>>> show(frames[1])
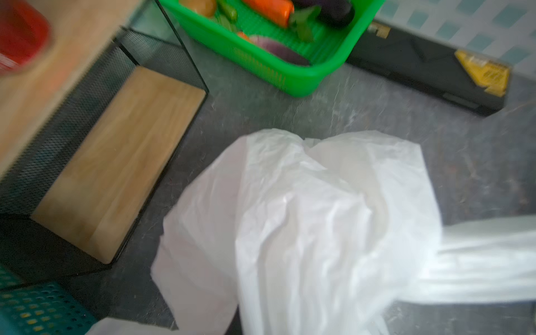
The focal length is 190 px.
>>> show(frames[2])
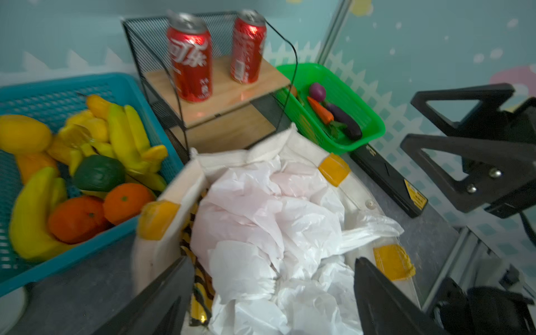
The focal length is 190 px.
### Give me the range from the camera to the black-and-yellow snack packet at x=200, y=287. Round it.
20 cm.

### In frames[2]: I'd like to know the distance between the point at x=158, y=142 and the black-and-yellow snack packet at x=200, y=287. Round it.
28 cm.

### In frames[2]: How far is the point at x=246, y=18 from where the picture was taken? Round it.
34 cm.

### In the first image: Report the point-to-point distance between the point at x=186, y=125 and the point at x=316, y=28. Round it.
30 cm.

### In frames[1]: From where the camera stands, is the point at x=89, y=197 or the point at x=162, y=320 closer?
The point at x=162, y=320.

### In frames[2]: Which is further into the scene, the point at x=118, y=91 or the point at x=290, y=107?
The point at x=290, y=107.

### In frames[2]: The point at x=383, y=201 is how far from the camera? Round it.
55 cm.

